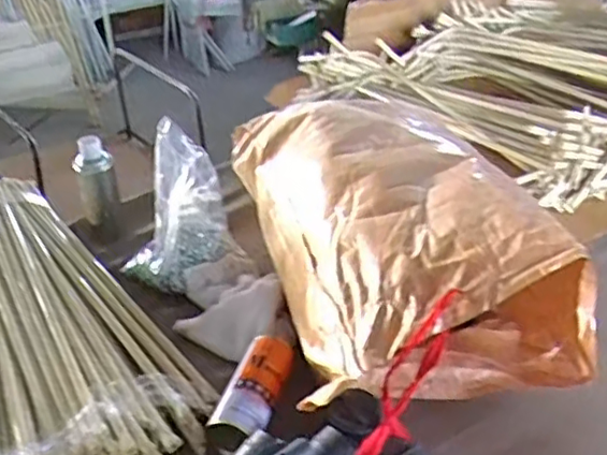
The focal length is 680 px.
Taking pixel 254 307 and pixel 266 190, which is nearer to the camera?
pixel 254 307

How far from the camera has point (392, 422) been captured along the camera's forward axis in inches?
30.25

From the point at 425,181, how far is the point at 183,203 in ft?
1.25

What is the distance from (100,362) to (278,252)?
0.31 m

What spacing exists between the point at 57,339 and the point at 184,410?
0.709ft

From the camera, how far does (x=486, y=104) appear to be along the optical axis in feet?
5.23

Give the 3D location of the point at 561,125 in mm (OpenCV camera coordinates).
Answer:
(508, -202, 1345)

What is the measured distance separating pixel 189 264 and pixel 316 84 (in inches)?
29.54

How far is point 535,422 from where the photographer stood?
831mm

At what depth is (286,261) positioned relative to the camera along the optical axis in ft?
3.33

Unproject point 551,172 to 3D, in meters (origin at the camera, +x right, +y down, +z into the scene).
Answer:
(0.466, -0.104, 1.280)

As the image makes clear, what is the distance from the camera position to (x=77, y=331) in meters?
0.93

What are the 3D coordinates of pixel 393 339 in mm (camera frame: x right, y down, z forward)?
(102, 127, 768)

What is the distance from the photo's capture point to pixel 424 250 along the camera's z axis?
80.3 centimetres

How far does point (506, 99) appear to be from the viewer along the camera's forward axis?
1645 millimetres

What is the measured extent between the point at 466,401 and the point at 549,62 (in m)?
1.21

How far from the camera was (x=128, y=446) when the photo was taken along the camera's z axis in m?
0.79

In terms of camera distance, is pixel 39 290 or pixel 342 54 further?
pixel 342 54

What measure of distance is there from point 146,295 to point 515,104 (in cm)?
101.8

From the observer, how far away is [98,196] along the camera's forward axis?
1193 millimetres

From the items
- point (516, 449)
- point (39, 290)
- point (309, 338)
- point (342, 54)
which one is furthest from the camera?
point (342, 54)

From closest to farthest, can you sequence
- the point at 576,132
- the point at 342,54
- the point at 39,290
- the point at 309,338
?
the point at 309,338
the point at 39,290
the point at 576,132
the point at 342,54

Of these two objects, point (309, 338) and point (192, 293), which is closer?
point (309, 338)
